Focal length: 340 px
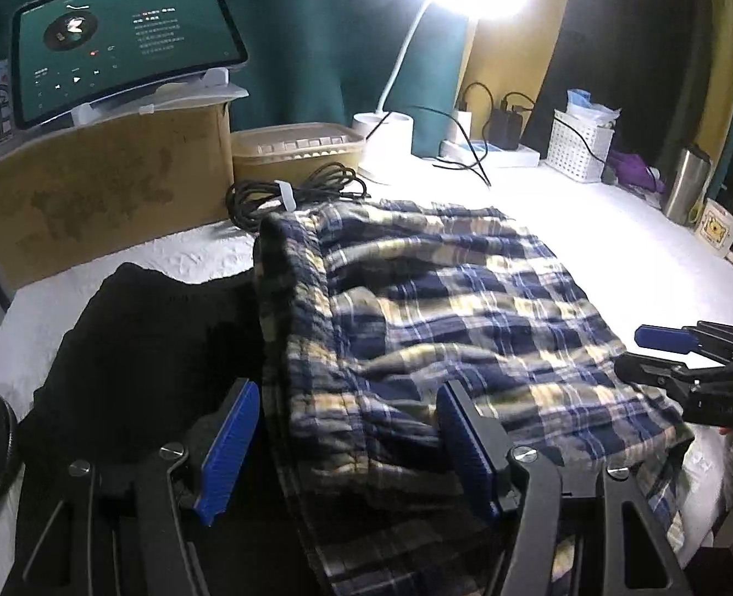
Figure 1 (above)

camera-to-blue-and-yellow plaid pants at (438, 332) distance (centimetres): 18
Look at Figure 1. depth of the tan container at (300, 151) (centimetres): 31
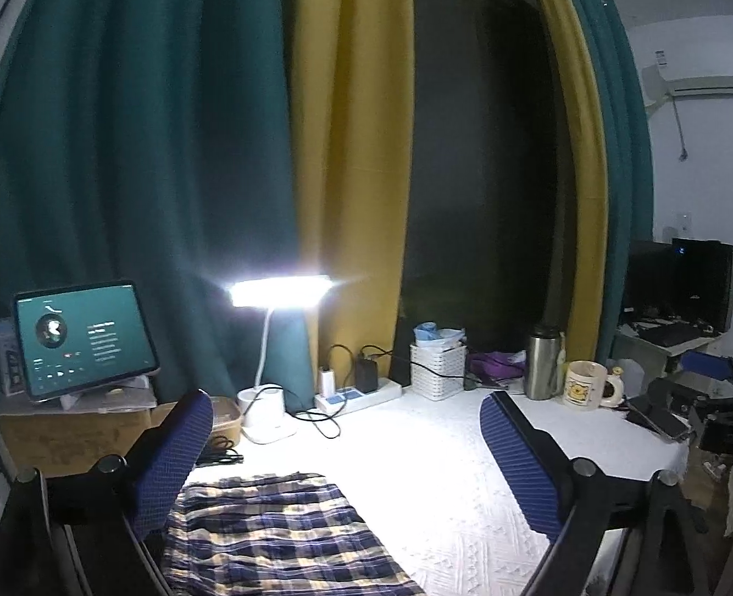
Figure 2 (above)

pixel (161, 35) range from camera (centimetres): 37
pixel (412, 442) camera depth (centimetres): 56
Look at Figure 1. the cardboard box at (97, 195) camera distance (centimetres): 20
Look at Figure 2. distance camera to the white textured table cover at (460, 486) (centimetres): 43
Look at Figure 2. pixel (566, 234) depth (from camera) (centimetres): 93
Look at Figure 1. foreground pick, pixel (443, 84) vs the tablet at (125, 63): tablet at (125, 63)
